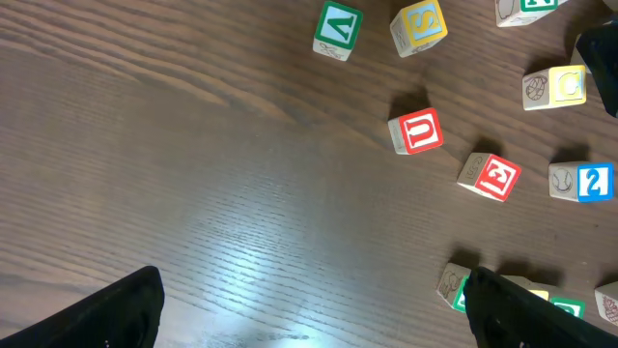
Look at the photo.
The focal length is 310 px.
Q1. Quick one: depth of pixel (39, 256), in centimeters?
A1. 26.9

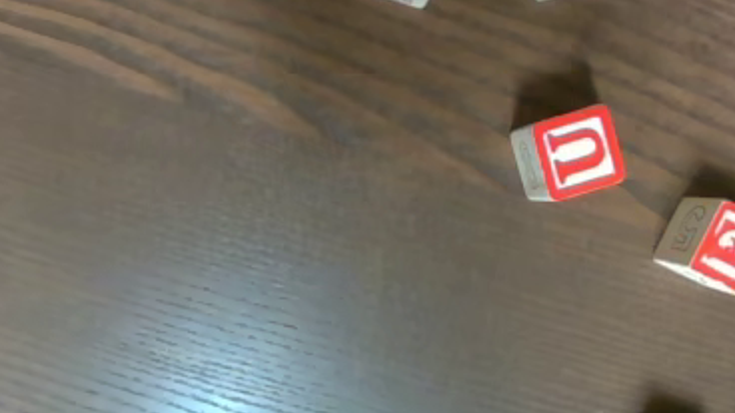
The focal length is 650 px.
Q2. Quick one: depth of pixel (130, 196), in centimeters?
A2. 26.5

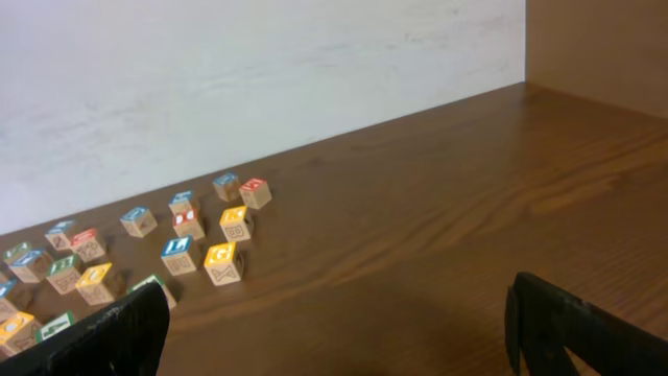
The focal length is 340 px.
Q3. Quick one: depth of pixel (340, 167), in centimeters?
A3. 52.7

